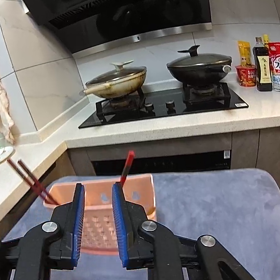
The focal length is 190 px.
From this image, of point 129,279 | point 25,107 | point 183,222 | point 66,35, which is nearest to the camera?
point 129,279

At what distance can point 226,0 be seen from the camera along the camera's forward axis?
0.86m

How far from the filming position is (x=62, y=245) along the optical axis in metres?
0.07

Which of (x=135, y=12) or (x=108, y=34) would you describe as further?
(x=108, y=34)

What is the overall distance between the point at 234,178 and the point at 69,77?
106.4 centimetres

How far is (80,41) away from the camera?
103.4 cm

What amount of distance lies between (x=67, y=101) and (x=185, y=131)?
737 millimetres

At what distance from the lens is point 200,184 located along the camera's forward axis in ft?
1.57

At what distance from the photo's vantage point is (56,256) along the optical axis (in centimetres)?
5.9

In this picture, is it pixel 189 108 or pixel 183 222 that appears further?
pixel 189 108

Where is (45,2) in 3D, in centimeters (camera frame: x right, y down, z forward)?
(-42.5, -69.5, 69.8)

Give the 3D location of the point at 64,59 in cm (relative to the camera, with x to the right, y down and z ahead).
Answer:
(-45.1, -51.0, 107.6)

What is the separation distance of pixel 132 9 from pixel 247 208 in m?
1.00

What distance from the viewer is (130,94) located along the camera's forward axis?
1023 millimetres

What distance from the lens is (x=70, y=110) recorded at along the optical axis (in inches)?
42.36

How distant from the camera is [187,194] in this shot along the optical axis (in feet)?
1.50

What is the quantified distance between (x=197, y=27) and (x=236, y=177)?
863 mm
